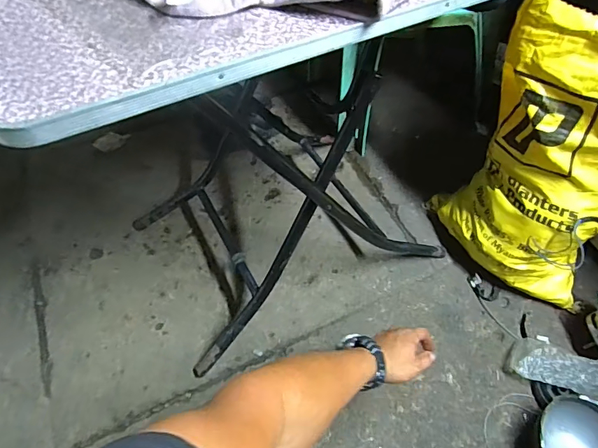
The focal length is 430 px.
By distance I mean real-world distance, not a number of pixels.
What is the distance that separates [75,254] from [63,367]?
0.26 meters

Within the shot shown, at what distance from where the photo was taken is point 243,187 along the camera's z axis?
1178 millimetres

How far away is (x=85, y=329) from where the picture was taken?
96.9cm

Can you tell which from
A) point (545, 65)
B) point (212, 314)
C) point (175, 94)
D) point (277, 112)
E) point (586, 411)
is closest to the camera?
point (175, 94)

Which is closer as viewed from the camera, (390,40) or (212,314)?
(212,314)

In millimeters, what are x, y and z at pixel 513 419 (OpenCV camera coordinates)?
(416, 378, 793)

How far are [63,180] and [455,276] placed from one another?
1.03 metres

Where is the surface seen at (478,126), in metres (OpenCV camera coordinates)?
(0.558, -0.303, 1.249)

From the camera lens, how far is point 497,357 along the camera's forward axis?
33.96 inches

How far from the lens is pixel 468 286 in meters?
0.96

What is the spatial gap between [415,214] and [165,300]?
62.3 centimetres

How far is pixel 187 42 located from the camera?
0.36m

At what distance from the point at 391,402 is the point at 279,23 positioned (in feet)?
2.38

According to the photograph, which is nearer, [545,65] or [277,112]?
[545,65]

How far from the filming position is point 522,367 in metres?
0.82

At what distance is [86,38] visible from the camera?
37.7cm

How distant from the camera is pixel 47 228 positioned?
1142mm

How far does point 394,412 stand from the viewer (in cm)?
82.6

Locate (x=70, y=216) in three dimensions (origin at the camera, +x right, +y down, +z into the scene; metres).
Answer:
(-0.547, -0.024, 1.166)

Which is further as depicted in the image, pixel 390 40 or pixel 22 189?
pixel 390 40

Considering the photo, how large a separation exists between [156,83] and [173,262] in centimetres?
76.8

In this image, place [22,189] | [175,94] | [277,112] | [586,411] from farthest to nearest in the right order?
[277,112] > [22,189] > [586,411] > [175,94]

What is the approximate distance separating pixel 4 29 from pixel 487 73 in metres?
1.09
